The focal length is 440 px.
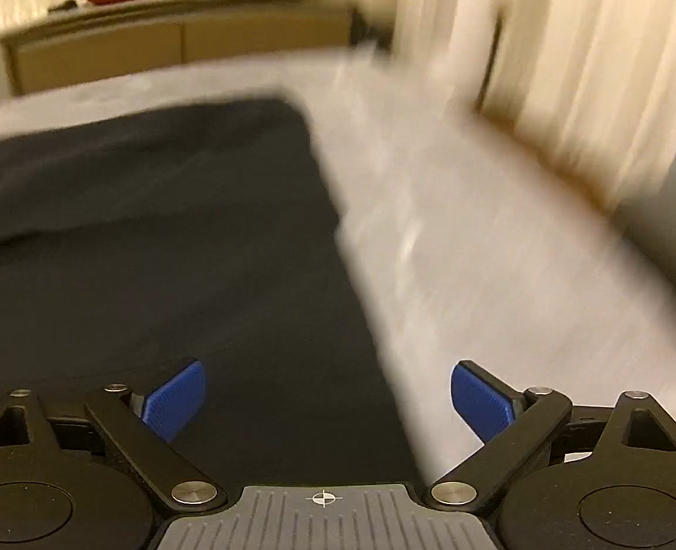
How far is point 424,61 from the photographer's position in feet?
5.002

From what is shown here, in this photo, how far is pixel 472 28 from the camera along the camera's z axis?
4.600 feet

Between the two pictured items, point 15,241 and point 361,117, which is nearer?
point 15,241

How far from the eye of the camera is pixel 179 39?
1.157 meters

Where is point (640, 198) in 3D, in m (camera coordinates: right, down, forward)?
(0.499, -0.124, 0.594)

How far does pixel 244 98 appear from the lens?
1.445ft

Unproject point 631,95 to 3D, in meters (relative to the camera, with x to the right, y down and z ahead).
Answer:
(0.947, -0.571, 1.102)

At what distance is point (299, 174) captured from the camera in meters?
0.353

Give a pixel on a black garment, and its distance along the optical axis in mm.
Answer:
(114, 224), 283 mm

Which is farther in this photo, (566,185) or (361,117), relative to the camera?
(566,185)

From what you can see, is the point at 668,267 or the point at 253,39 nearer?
the point at 668,267

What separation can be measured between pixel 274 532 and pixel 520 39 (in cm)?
182.1

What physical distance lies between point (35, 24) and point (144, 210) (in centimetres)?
125.1

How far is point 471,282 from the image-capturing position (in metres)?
0.282

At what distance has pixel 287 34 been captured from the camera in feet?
4.173

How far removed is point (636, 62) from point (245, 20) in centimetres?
124.8

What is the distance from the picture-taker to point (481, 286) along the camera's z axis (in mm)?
281

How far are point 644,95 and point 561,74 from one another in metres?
0.360
